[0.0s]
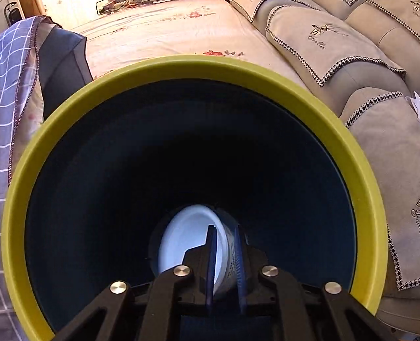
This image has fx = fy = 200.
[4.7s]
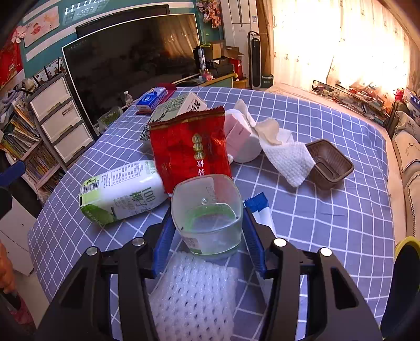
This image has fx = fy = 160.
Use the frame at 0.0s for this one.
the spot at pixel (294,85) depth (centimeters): 11.7
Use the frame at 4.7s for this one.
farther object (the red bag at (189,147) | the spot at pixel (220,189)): red bag at (189,147)
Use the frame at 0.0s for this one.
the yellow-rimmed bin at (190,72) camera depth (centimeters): 13.0
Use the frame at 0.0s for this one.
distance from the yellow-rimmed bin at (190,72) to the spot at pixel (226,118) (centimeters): 4.3
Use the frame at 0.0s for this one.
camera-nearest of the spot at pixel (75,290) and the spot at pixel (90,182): spot at pixel (75,290)
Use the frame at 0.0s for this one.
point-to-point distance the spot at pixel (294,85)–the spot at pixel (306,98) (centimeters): 1.2
